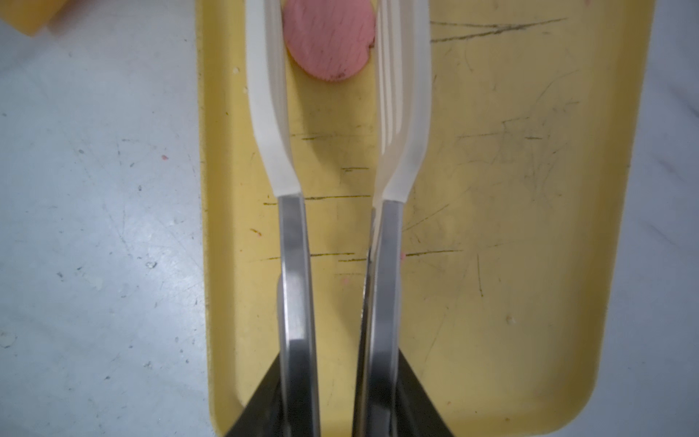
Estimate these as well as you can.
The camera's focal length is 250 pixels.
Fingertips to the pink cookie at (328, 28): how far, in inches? Distance is 5.2 inches.
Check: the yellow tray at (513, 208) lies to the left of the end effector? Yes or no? No.
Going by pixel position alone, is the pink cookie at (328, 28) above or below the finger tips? In the camera image, the pink cookie at (328, 28) is above the finger tips.
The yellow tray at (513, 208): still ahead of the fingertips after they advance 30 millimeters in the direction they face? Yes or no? Yes.
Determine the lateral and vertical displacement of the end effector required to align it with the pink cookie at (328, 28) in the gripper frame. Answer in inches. The alignment correction needed for the pink cookie at (328, 28) in gripper coordinates is 0.2 inches to the left and 4.3 inches up.
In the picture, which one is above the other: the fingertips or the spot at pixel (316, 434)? The fingertips appear above the spot at pixel (316, 434) in the picture.
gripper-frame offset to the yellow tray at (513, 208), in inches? You'd move 3.9 inches to the right, 1.2 inches up and 2.6 inches forward.
